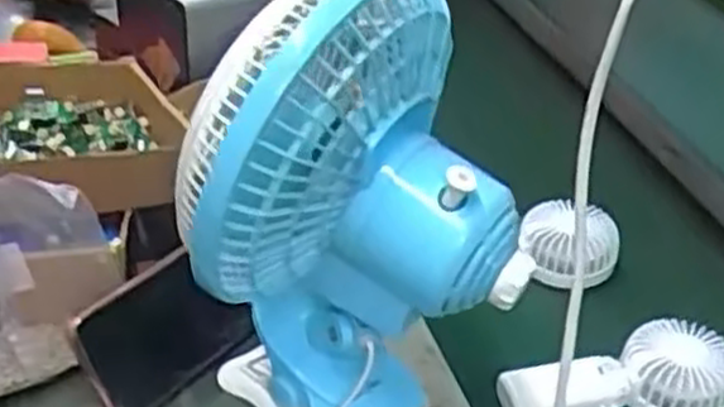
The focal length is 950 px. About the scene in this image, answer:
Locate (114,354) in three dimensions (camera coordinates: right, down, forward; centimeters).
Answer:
(-19.6, 12.1, 76.0)

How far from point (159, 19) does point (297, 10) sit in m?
0.519

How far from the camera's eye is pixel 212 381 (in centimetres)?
67.1

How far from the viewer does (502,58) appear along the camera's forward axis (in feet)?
4.635

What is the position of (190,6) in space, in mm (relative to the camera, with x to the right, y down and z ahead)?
(-151, -172, 880)

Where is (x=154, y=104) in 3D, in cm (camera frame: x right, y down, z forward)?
(-16.4, -7.7, 78.4)

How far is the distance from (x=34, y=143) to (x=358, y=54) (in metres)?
0.352

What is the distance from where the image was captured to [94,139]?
2.465ft

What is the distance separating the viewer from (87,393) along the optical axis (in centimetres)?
63.7

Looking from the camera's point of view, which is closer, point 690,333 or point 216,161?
point 216,161

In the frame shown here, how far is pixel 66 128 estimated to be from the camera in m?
0.760

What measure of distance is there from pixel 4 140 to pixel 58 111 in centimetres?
5.1

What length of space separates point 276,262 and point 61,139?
0.300m

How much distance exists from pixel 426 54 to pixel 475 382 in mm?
400

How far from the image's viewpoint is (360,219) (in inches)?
20.30

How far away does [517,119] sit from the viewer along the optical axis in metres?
1.478

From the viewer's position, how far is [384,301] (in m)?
0.548

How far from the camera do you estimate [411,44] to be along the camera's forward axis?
50.2 centimetres

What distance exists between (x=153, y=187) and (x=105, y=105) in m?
0.113
